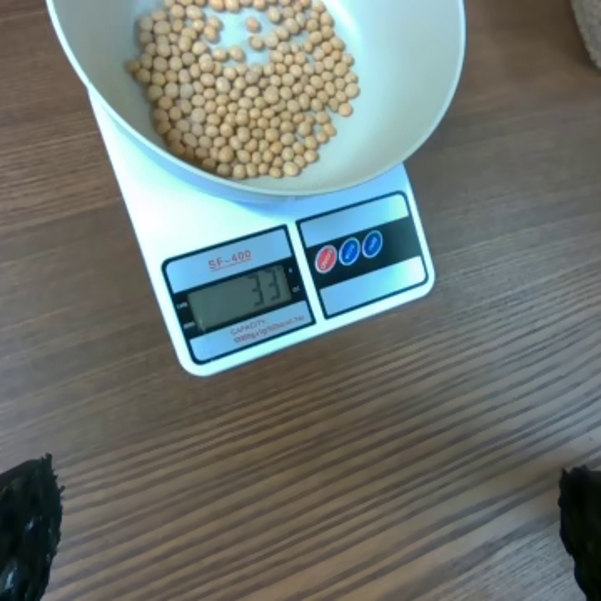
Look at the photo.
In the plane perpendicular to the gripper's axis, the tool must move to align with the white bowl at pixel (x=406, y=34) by 4.1 centimetres right and 7.4 centimetres up.
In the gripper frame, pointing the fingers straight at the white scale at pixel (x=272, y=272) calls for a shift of 2.7 centimetres left and 4.0 centimetres down.
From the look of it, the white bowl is 26.6 centimetres from the camera.
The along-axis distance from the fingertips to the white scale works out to 19.3 centimetres.
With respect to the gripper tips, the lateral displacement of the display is 4.0 centimetres left.
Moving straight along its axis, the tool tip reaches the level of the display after 18.4 centimetres.
